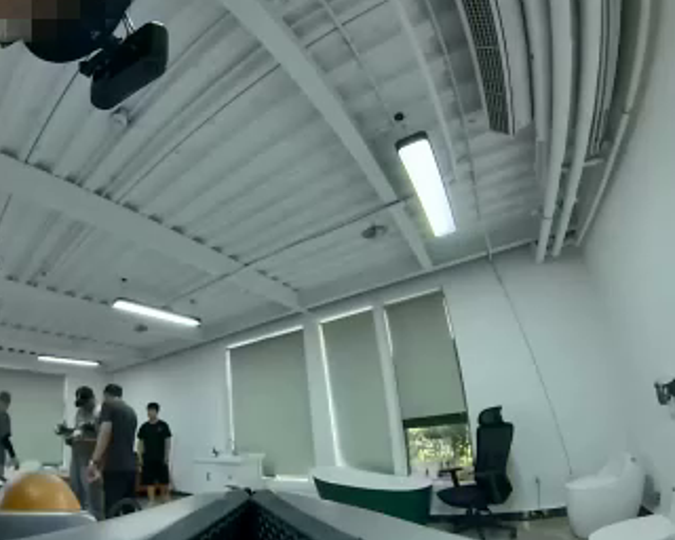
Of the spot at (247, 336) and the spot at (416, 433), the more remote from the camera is the spot at (247, 336).
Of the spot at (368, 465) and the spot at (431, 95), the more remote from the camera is the spot at (368, 465).
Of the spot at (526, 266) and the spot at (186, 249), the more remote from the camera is the spot at (526, 266).
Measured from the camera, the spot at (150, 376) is 5.38 m away.
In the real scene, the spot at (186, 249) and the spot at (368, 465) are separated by 3.14 m, point to point.
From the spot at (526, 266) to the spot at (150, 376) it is 6.43 m.
